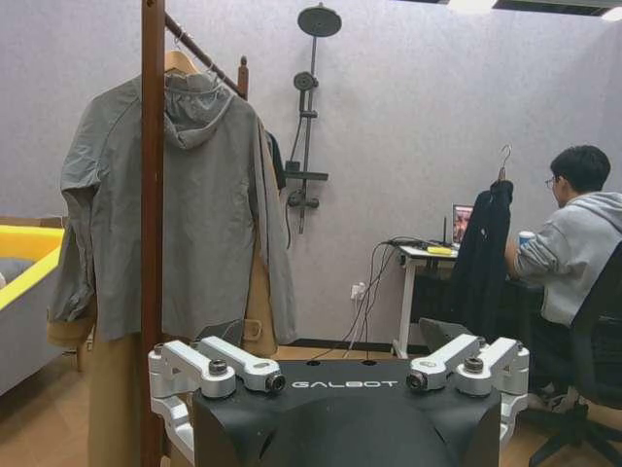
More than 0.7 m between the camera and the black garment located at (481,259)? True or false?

true

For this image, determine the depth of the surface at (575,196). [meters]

1.54

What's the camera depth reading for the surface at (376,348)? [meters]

2.45

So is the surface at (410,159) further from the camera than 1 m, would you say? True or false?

true

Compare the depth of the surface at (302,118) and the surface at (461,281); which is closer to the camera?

surface at (461,281)

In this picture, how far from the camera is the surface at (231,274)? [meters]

0.96

